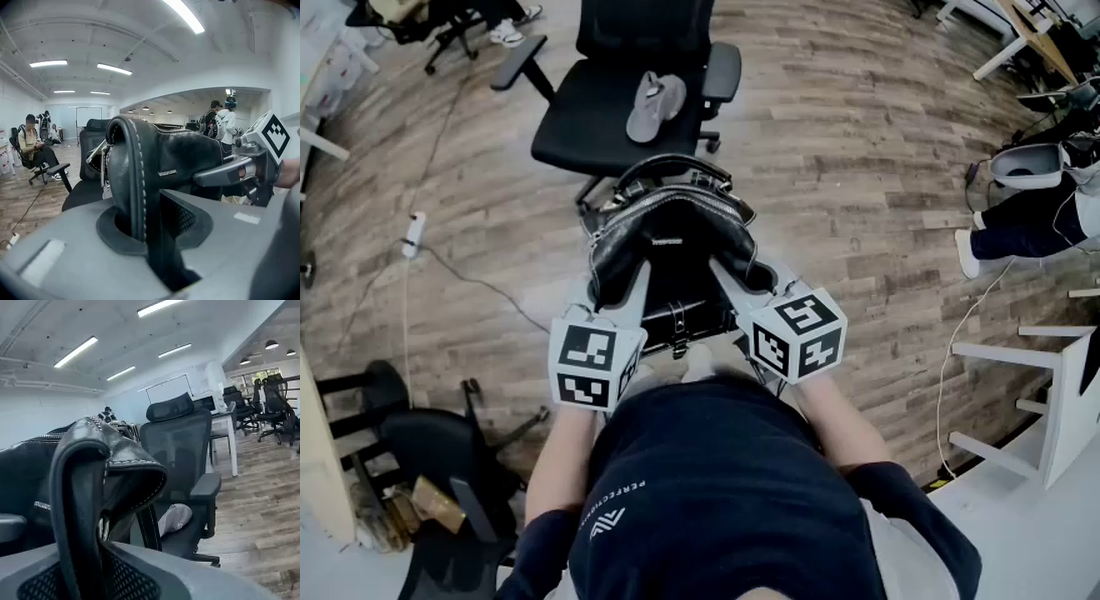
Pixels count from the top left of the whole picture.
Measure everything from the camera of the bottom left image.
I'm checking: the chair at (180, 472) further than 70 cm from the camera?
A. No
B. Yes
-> B
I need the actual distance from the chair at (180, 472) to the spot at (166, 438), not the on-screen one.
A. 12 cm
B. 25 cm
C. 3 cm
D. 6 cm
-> B
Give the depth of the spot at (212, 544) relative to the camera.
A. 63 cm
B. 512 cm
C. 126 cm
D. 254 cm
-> C
